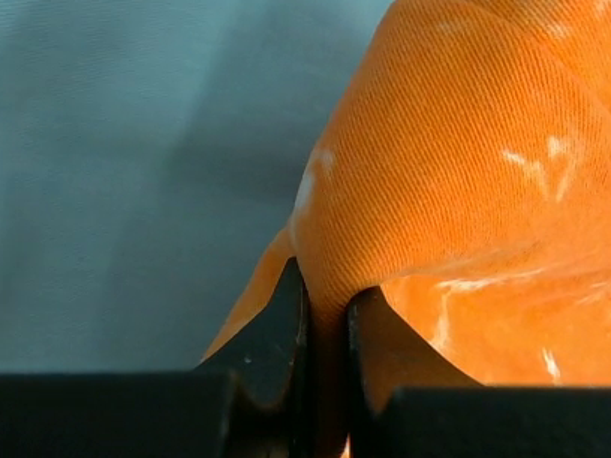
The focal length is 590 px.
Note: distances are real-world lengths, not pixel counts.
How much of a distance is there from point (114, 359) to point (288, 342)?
0.161 meters

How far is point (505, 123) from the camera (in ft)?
0.380

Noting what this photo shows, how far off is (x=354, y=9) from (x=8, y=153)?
0.166m

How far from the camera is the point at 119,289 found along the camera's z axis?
0.233m

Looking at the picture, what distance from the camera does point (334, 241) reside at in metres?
0.111

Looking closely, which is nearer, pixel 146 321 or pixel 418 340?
pixel 418 340

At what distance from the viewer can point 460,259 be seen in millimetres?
120

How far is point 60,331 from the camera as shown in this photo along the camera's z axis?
0.227 meters

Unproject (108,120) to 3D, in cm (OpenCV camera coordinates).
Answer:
(-7.8, -4.3, 23.6)

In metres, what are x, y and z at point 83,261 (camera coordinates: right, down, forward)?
(-0.085, 0.012, 0.230)

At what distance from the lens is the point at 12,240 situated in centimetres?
22.3

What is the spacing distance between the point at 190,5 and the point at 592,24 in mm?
176

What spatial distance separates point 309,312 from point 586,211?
7.8 cm

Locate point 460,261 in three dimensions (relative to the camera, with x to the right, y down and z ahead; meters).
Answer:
(0.032, 0.007, 0.122)

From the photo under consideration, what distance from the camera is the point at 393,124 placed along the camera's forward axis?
0.370 ft

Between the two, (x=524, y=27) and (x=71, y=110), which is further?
(x=71, y=110)

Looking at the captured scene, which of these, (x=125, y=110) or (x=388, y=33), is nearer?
(x=388, y=33)

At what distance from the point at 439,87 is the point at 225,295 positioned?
158mm

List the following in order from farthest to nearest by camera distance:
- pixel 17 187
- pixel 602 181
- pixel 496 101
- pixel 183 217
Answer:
pixel 183 217, pixel 17 187, pixel 602 181, pixel 496 101

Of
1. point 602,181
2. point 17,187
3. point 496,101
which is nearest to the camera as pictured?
point 496,101

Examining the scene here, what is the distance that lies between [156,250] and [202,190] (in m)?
0.031

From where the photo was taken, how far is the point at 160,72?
9.61 inches

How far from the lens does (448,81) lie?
114mm
